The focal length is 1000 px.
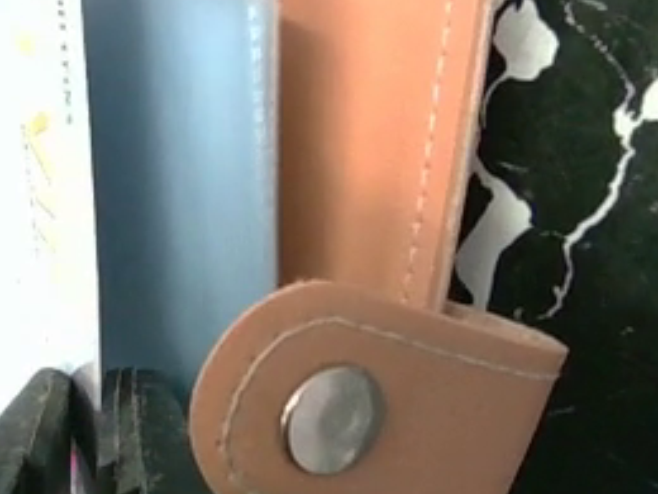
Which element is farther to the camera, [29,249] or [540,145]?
[29,249]

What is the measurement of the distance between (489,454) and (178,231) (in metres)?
0.053

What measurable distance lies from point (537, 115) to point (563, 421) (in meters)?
0.036

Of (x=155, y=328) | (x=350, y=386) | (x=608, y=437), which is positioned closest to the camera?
(x=350, y=386)

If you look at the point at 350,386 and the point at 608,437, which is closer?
the point at 350,386

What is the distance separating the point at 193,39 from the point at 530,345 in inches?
2.20

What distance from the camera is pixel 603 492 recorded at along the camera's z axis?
12.3cm

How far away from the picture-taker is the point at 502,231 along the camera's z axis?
4.84 inches

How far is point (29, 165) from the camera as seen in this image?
150 mm

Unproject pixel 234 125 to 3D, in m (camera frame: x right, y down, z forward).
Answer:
(-0.012, -0.015, 0.127)

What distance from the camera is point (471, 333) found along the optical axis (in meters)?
0.105

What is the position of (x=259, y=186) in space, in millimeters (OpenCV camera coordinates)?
(-9, -8, 127)

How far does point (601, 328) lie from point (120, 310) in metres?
0.066

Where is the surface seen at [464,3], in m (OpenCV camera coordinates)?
(0.014, -0.026, 0.111)

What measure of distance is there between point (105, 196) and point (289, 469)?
5.8 cm

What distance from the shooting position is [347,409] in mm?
101

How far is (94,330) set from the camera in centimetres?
14.7

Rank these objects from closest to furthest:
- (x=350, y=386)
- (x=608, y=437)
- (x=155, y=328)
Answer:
(x=350, y=386) < (x=608, y=437) < (x=155, y=328)

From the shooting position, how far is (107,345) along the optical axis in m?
0.147

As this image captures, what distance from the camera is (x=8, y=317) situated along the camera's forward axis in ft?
0.538

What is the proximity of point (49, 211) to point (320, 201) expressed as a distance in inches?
1.86

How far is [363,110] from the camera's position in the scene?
121 millimetres
